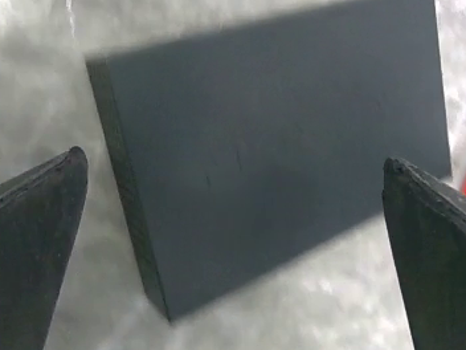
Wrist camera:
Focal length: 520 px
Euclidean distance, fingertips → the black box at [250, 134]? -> 47 millimetres
